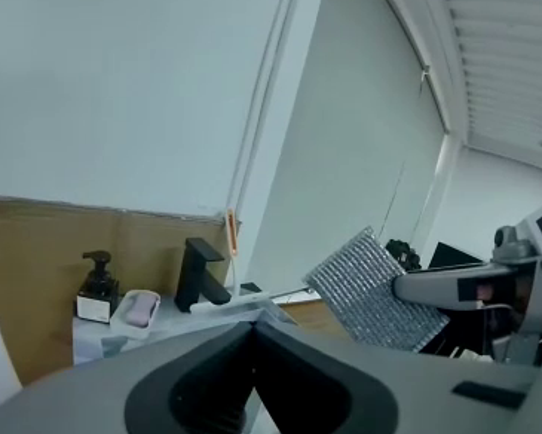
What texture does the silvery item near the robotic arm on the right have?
It has a bumpy, quilted texture resembling bubble wrap.
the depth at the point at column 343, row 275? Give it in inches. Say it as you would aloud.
nine inches
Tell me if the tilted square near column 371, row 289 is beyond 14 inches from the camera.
no
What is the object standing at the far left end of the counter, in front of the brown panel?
A dark pump dispenser bottle
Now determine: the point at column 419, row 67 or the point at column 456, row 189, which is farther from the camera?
the point at column 456, row 189
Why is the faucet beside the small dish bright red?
The faucet is not red; it is black.
